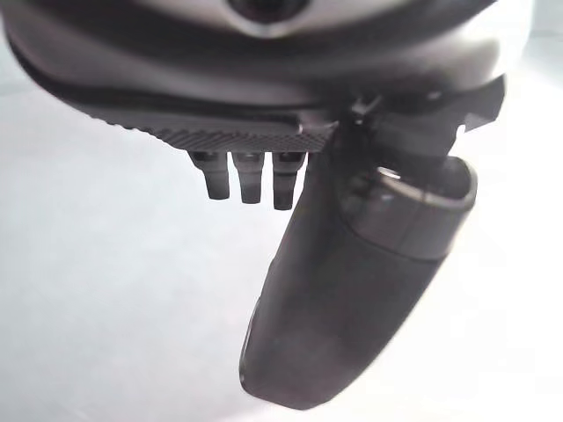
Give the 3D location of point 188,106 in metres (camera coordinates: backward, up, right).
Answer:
(-0.053, 0.022, -0.019)

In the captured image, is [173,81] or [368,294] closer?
[173,81]

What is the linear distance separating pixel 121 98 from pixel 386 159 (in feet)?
0.176

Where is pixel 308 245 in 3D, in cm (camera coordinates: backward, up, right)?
(-6.8, -0.7, 0.7)

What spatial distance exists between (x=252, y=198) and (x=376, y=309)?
4.16 inches

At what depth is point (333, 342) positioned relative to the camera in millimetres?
82

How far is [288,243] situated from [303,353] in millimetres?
40

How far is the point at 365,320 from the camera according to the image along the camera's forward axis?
75 millimetres

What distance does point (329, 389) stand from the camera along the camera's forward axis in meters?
0.096

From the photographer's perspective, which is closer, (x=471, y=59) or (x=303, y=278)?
(x=471, y=59)

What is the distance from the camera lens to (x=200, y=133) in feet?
0.219

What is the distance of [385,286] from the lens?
0.066 m

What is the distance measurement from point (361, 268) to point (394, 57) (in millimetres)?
43

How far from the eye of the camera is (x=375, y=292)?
0.223 ft

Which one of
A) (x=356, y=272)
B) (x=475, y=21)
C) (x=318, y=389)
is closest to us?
(x=475, y=21)

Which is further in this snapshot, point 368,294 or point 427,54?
point 368,294

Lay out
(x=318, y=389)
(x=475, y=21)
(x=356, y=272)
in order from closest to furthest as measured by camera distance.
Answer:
(x=475, y=21) < (x=356, y=272) < (x=318, y=389)

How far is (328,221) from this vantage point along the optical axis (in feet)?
0.197

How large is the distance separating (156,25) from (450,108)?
0.053 metres

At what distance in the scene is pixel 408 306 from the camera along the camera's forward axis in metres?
0.071

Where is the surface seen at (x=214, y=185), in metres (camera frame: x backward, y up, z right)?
(-0.152, 0.019, -0.039)

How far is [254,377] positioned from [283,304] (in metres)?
0.041

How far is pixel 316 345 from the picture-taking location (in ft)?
0.276
